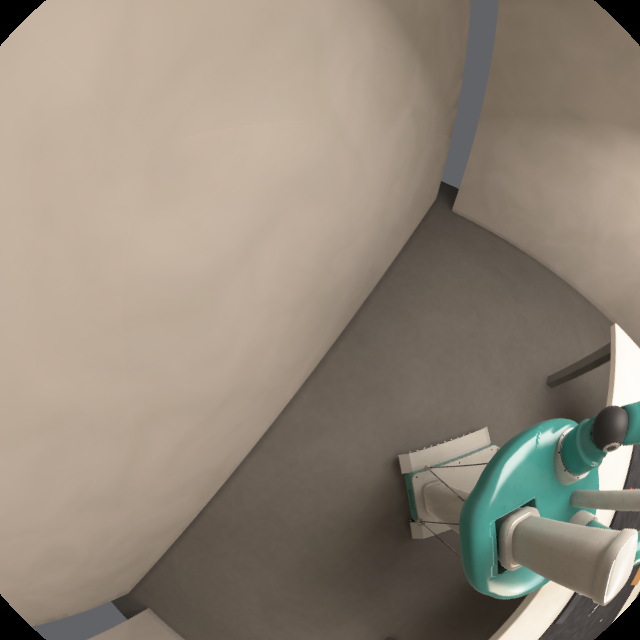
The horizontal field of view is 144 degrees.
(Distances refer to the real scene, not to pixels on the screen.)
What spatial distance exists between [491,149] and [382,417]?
2126 mm

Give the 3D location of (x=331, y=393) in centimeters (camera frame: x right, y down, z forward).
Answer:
(6.7, 42.9, 143.8)

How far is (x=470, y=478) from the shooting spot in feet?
3.083

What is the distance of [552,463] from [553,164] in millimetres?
2005

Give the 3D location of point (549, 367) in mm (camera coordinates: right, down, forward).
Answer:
(1705, 353, 1319)

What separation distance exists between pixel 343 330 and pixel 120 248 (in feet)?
4.639

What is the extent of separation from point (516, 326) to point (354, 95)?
182.2cm

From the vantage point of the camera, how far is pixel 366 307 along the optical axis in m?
1.677

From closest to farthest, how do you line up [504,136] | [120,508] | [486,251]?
[120,508], [504,136], [486,251]

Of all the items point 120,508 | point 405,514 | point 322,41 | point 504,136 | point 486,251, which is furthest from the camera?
point 486,251

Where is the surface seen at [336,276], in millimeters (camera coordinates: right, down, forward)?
(69, -183, 1056)

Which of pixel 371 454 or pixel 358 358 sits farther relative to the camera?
pixel 358 358

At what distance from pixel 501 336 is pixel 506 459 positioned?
4.455 feet

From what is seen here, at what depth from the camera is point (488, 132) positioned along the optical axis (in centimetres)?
124.7

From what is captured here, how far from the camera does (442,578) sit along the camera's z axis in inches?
31.85

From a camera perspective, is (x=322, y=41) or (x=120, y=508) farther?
(x=120, y=508)

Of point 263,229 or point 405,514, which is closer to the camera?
point 263,229

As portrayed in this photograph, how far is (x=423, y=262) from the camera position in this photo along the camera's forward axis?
5.950 ft

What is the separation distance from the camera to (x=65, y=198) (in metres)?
0.173

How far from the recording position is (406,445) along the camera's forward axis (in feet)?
4.118

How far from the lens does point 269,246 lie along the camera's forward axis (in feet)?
1.947

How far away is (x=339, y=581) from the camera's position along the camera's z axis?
892 mm

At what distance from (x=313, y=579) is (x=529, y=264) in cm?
291.9
